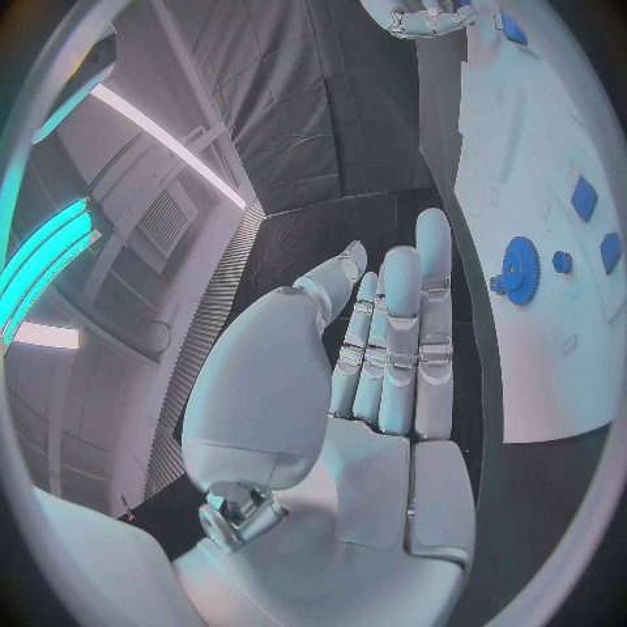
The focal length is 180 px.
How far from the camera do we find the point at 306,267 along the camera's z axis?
3.608ft

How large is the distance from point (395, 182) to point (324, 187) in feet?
1.739

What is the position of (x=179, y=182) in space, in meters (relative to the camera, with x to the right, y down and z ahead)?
(-1.509, -1.173, 1.407)

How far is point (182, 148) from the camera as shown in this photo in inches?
36.06

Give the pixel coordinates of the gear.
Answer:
[520,271]

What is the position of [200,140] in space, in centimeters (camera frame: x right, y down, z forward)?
(-107.5, -129.4, 113.4)

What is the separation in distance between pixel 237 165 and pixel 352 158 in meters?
1.888

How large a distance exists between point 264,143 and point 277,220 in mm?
555

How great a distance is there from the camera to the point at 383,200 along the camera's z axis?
1111 millimetres

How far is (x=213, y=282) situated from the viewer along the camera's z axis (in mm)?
1628

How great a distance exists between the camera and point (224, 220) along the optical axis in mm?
1957

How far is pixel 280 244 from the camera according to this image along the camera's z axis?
52.08 inches

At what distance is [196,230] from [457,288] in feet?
8.099

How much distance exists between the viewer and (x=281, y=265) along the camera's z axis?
1214mm

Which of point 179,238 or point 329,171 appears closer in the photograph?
point 329,171

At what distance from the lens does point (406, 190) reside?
3.541ft

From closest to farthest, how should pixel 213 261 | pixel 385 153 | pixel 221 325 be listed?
pixel 385 153, pixel 221 325, pixel 213 261

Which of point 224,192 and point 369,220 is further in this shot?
point 224,192
